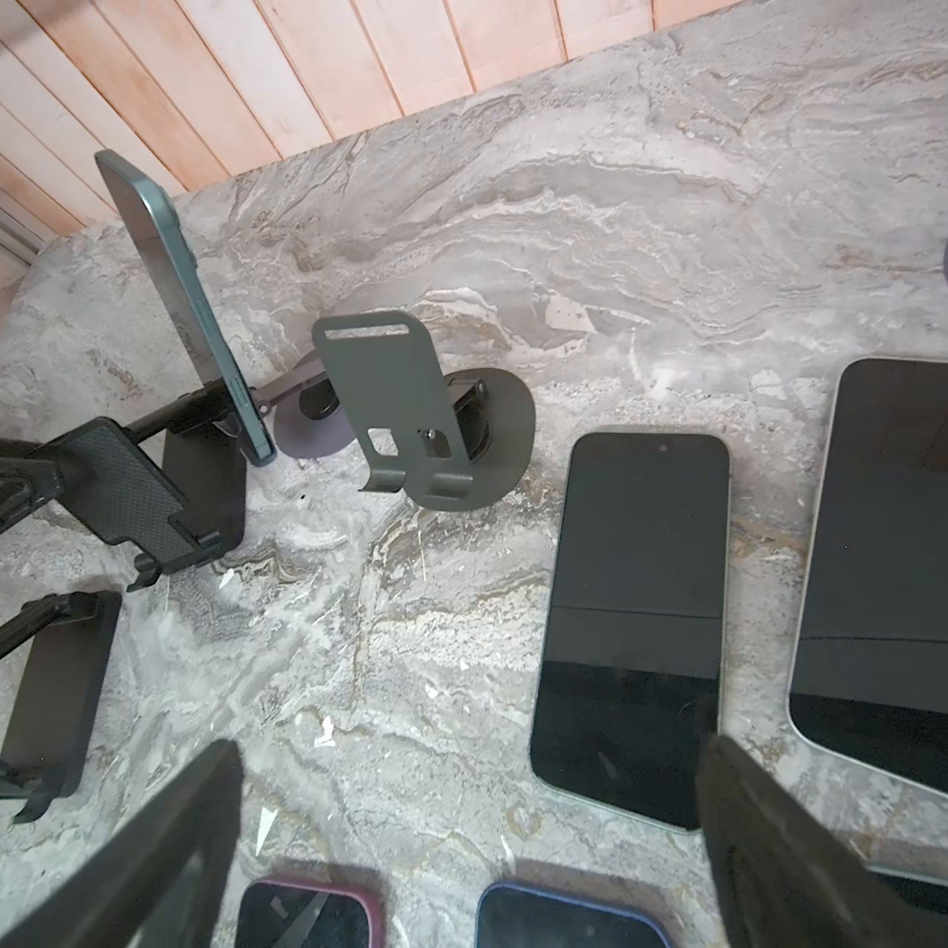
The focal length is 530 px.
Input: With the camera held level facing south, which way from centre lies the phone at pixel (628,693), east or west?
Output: west
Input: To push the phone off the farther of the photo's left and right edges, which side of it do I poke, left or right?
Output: right
